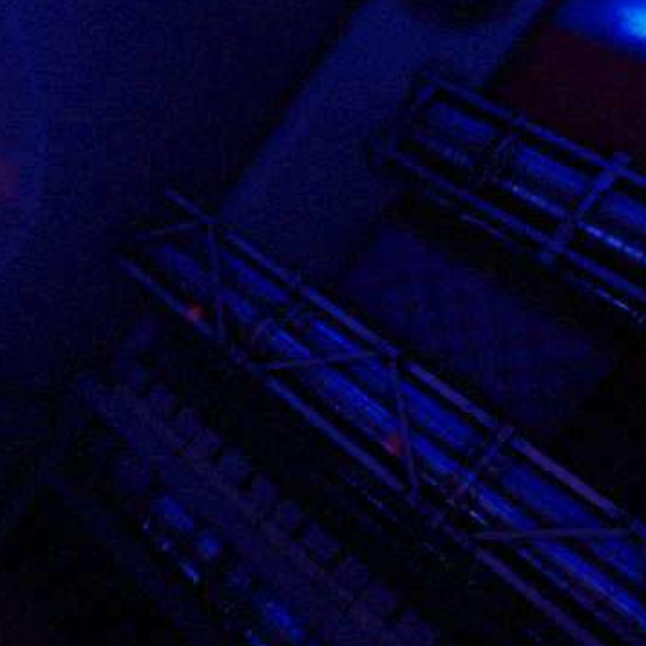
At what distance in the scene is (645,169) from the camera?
16.2 m

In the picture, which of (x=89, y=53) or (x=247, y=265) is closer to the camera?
(x=89, y=53)

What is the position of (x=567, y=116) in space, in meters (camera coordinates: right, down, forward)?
(6.64, -5.59, 17.02)

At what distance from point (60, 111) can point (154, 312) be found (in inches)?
212

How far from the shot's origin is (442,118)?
15.9 meters

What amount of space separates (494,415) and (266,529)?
21.3 ft

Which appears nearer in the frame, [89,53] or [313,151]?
[89,53]

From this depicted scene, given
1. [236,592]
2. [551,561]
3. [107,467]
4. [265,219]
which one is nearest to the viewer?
[551,561]

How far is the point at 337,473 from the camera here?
1373 centimetres

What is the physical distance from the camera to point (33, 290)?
1212 cm

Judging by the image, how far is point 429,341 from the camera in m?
15.9

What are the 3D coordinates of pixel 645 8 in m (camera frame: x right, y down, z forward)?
(8.73, -8.53, 17.37)

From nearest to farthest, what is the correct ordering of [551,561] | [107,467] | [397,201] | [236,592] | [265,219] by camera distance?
[551,561], [236,592], [107,467], [265,219], [397,201]

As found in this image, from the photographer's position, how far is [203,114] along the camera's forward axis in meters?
13.4

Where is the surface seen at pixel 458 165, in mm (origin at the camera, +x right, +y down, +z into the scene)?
(3515, -4086, 16019)

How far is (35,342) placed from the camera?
511 inches

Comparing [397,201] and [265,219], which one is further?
[397,201]

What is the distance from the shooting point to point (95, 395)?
47.0 feet

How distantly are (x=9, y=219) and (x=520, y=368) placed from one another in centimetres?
1233

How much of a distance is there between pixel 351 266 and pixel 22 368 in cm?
915

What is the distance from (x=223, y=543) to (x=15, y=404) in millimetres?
6005

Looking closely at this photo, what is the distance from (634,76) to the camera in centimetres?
1678

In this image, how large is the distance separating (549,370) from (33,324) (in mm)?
12483
